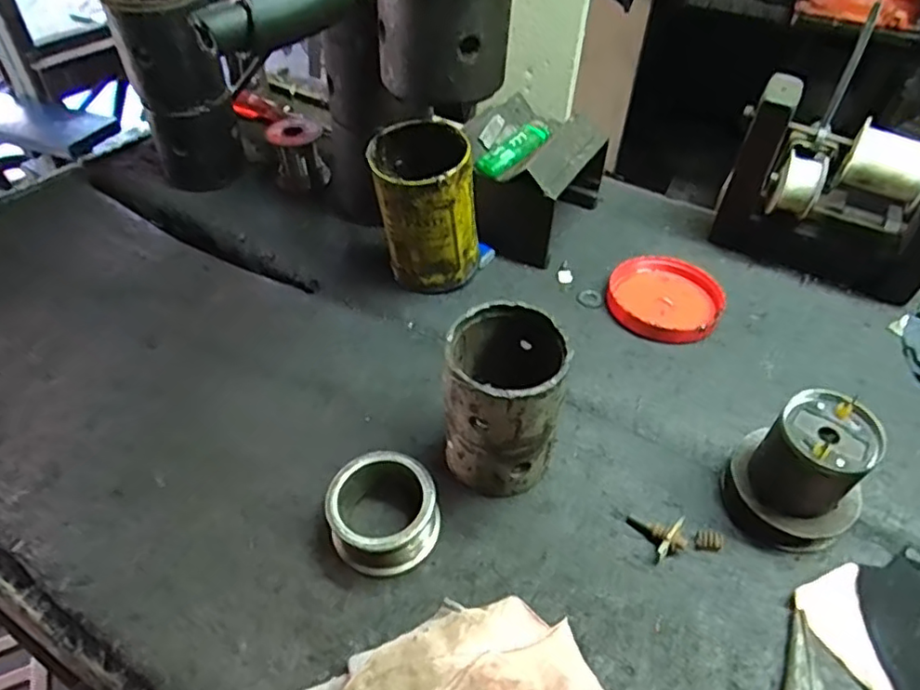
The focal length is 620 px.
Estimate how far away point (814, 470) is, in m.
0.33
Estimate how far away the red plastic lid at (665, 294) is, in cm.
50.2
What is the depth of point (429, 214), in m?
0.45
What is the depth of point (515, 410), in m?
0.34
